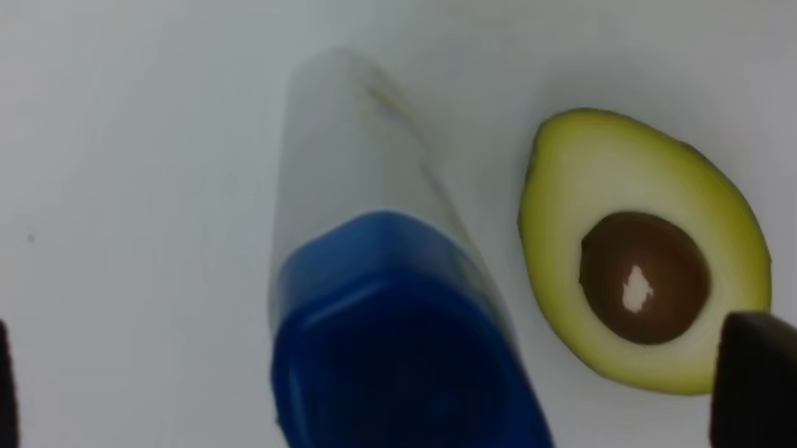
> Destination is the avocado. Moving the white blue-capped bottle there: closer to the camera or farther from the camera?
farther
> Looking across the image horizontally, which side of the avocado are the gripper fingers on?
left
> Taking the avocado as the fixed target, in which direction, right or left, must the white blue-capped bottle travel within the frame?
right
